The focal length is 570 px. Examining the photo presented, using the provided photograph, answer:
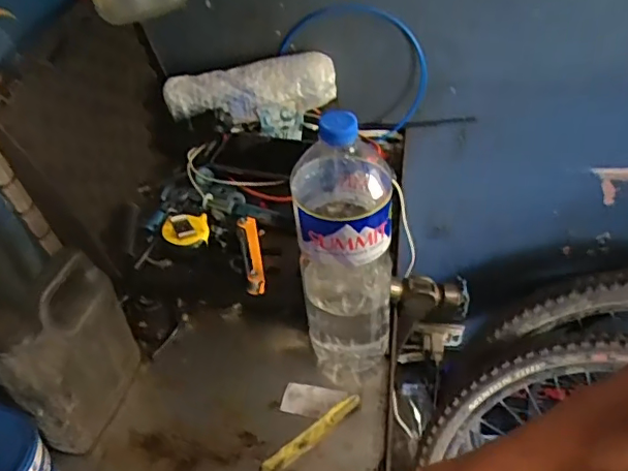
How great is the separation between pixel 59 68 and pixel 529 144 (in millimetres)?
703

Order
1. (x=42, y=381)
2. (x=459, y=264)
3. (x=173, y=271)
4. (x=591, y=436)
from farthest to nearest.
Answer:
1. (x=459, y=264)
2. (x=173, y=271)
3. (x=42, y=381)
4. (x=591, y=436)

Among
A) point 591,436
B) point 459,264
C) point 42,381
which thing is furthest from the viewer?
point 459,264

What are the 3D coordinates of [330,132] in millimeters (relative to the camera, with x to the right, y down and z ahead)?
(13, -80, 448)

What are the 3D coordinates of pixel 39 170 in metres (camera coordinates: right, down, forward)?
(-0.290, -0.068, 0.608)

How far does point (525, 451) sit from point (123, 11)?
41.0 centimetres

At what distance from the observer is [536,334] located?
1.052 meters

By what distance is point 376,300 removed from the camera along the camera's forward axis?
0.647m

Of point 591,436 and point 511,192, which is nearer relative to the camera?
point 591,436

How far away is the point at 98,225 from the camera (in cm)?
69.3

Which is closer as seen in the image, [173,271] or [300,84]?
[173,271]

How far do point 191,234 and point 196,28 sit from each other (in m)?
0.386

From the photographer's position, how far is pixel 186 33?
0.929 metres

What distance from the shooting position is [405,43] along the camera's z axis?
82.2 centimetres

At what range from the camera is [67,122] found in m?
0.680

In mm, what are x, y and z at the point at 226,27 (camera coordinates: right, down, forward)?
(-132, -314, 866)

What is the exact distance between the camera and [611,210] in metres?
1.012

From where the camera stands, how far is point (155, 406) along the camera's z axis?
631mm

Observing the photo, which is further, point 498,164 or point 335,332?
point 498,164

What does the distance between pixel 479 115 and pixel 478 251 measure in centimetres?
31.9

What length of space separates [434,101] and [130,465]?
0.665m

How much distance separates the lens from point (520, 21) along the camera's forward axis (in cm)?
71.5

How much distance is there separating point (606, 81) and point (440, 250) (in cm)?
43.9
